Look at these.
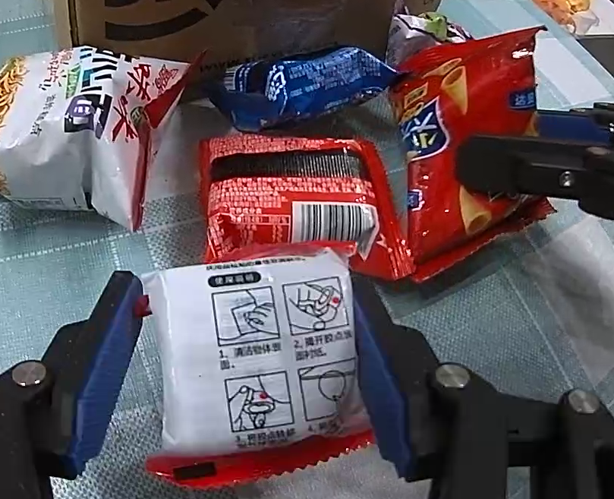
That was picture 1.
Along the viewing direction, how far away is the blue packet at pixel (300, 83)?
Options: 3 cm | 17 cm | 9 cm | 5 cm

17 cm

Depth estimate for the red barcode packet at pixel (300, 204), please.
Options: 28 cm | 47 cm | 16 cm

16 cm

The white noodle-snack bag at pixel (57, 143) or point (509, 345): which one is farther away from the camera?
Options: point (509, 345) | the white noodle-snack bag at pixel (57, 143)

point (509, 345)

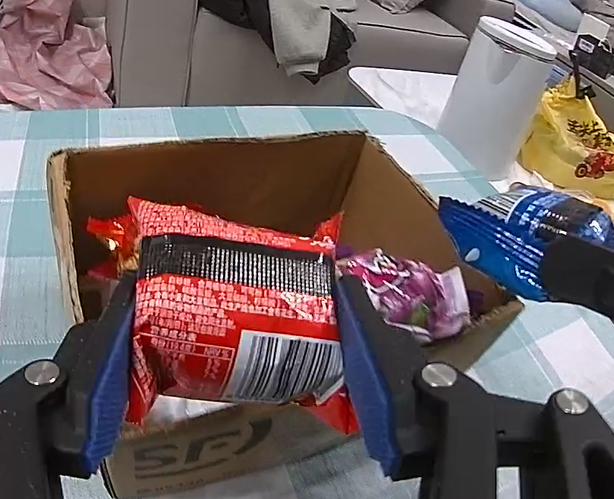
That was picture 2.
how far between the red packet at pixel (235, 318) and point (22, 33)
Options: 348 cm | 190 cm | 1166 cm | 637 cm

190 cm

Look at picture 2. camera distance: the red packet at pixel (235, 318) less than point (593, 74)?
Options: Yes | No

Yes

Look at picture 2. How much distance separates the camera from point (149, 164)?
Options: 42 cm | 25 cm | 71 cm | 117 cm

25 cm

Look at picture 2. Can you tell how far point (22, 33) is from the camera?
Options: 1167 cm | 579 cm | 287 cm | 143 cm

143 cm

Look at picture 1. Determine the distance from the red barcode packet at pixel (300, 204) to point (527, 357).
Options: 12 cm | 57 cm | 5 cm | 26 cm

12 cm

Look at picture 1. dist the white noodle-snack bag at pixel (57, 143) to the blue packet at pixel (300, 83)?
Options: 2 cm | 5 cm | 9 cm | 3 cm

9 cm

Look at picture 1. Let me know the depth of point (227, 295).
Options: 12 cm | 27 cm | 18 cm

12 cm

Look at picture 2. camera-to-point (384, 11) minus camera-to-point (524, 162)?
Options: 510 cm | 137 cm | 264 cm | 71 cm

71 cm

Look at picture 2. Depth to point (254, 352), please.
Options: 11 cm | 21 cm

11 cm

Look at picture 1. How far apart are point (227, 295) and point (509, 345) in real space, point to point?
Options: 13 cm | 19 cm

13 cm

